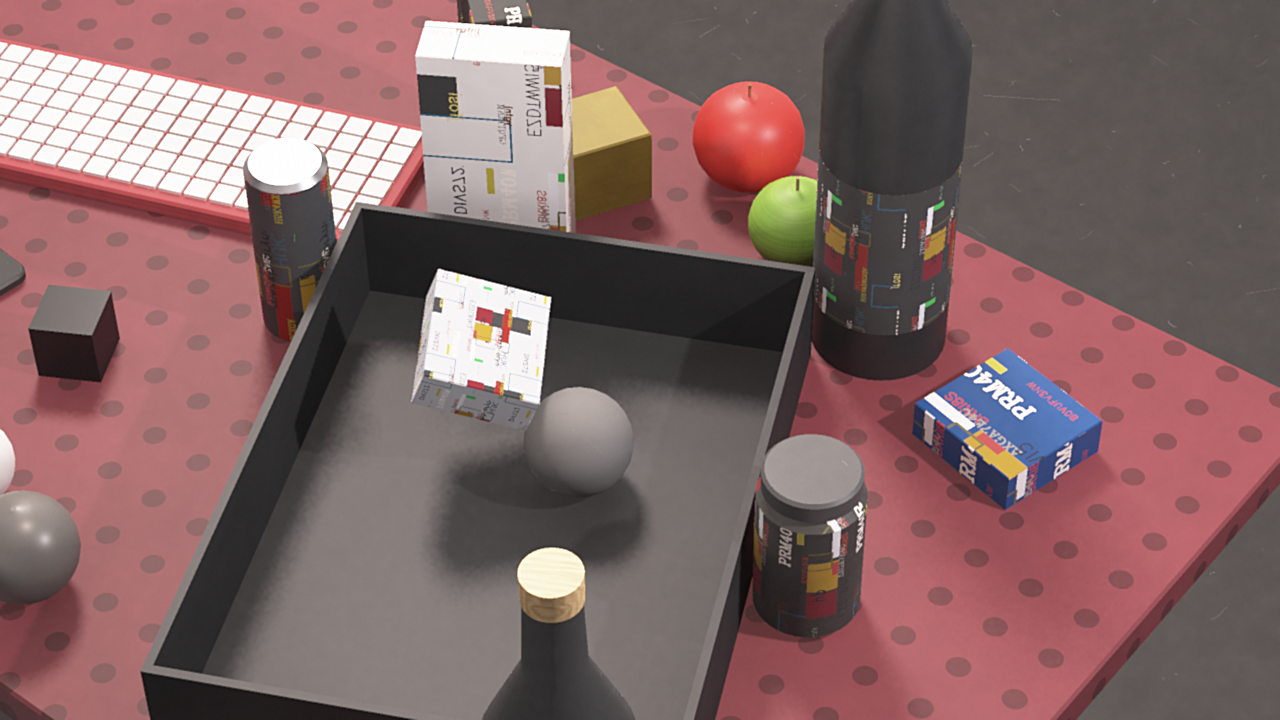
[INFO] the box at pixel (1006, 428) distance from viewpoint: 1.70m.
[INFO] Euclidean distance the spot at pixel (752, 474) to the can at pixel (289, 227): 0.34m.
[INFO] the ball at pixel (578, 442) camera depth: 1.65m.
